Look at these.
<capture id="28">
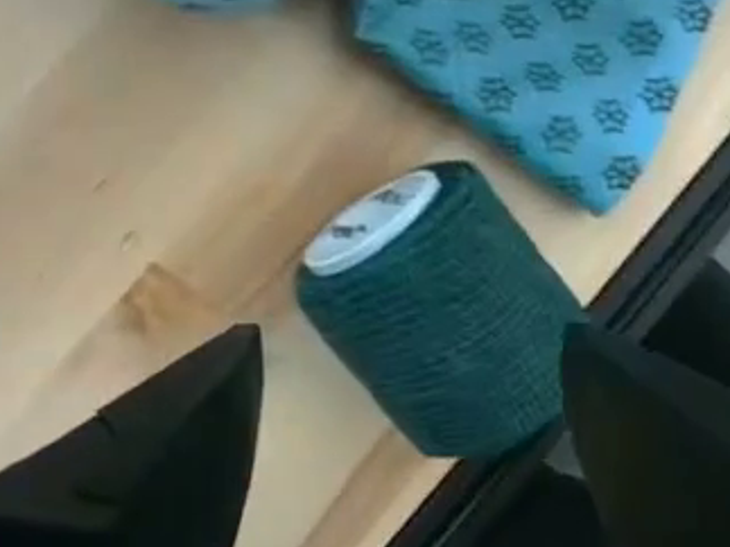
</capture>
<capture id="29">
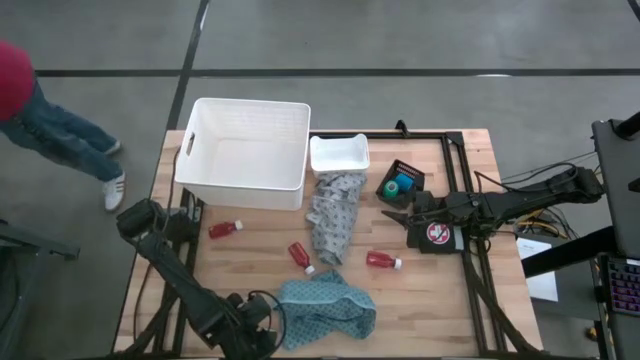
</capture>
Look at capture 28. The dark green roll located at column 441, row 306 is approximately 47mm in width.
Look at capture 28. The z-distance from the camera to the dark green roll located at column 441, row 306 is 143mm.
